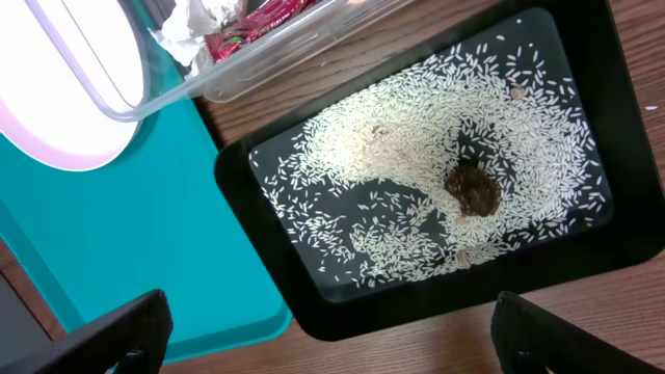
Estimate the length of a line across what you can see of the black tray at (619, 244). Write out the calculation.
Physical span ≈ 28.3 cm
Opposite edges: (244, 228), (638, 112)
Span in the image = √((638 - 244)² + (228 - 112)²) = 411 px
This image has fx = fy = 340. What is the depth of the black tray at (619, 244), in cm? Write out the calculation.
Distance from the camera = focal length · physical span / span in the image = 340 · 28.3 / 411 = 23.4 cm
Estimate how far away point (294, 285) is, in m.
0.305
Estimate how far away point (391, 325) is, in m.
0.280
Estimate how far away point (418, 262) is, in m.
0.292
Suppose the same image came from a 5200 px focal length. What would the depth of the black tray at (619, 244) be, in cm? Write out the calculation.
Distance from the camera = focal length · physical span / span in the image = 5200 · 28.3 / 411 = 358.1 cm
